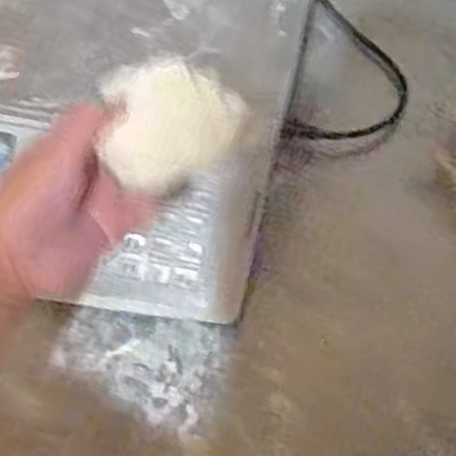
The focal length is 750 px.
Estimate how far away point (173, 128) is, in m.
0.376
